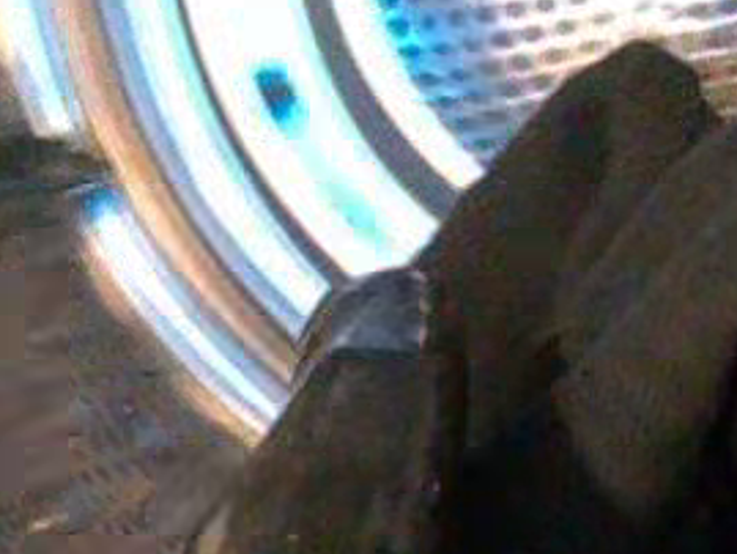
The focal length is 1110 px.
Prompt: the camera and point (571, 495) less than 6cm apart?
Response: No.

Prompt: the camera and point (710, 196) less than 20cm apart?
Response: Yes.

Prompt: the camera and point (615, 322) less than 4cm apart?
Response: No.

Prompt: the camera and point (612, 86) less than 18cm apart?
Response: Yes.

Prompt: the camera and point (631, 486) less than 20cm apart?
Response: Yes.

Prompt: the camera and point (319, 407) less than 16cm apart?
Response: Yes.

